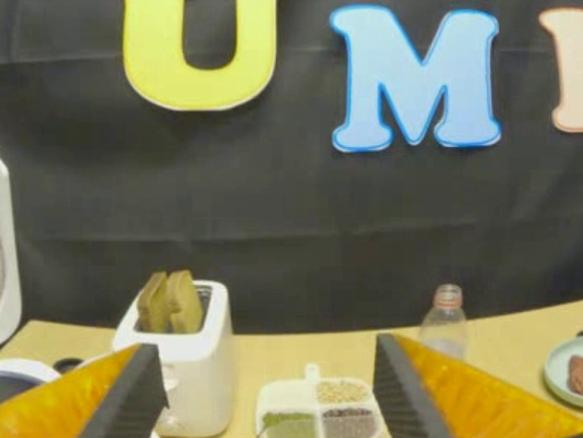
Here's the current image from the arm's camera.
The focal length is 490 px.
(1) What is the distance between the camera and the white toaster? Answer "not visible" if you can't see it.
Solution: 54.8cm
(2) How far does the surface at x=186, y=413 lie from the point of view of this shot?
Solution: 57.7cm
